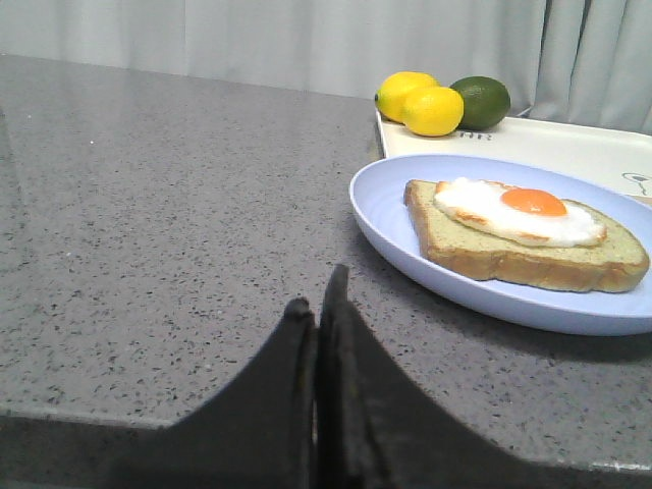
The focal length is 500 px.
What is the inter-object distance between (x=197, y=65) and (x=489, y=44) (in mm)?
430

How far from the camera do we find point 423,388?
0.215m

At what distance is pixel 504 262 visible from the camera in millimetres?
291

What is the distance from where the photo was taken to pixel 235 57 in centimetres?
74.5

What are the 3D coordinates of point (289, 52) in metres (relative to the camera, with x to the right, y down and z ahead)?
(-0.055, -0.250, 0.741)

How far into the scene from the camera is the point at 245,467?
5.6cm

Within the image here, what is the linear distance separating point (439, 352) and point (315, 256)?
10.2cm

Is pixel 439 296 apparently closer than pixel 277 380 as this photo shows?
No

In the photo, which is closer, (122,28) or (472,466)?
(472,466)

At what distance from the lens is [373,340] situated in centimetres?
9.8

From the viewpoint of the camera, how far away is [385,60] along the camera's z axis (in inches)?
29.29

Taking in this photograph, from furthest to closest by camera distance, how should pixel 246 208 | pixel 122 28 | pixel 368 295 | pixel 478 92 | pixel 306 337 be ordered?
pixel 122 28
pixel 478 92
pixel 246 208
pixel 368 295
pixel 306 337

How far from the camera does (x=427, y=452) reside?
62 millimetres

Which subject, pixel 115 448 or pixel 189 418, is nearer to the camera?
pixel 189 418

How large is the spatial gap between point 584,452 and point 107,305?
21.7 centimetres

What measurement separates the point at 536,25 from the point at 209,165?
52.7 cm

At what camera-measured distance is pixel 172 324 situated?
0.236 m

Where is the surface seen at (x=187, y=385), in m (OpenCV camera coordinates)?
(-0.056, 0.066, 0.203)

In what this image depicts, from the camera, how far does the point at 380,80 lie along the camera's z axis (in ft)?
2.489

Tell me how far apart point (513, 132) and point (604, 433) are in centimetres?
50.0

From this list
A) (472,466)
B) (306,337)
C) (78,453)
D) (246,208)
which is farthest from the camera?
(246,208)

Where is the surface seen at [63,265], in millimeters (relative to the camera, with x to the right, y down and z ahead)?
(-142, 23, 271)

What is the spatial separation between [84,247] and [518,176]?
1.093 feet
